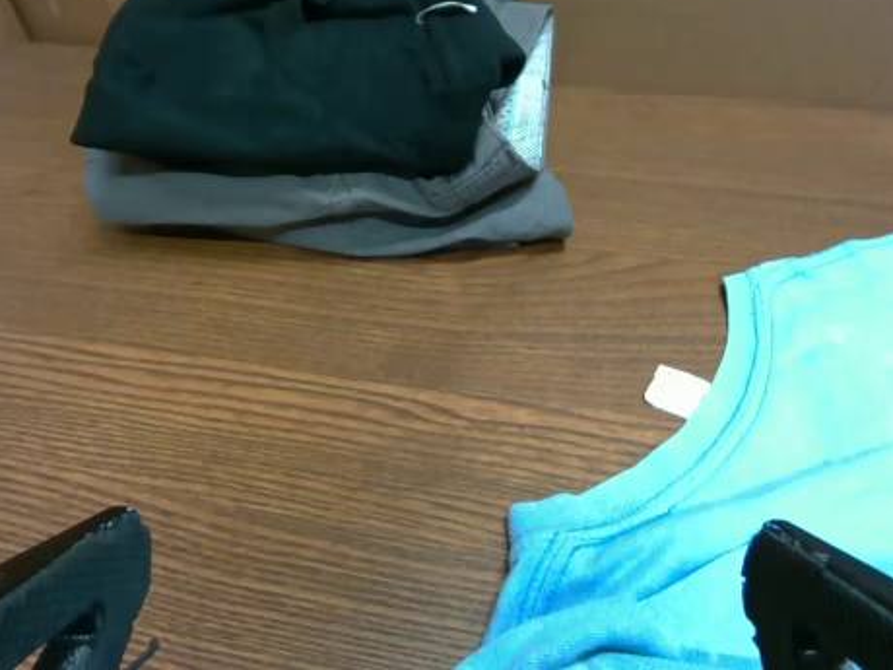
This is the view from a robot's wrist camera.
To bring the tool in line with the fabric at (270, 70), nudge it left.
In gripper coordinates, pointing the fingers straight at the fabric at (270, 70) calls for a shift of 9.4 cm to the left and 4.6 cm up.
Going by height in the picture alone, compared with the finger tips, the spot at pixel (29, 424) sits higher.
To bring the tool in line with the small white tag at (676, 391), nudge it right.
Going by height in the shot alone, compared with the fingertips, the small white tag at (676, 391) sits higher.
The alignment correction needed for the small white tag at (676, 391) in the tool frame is 10.1 cm to the right and 8.0 cm down.
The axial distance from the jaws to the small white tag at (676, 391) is 16.9 cm.
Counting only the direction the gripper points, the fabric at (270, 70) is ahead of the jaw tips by 27.7 cm.
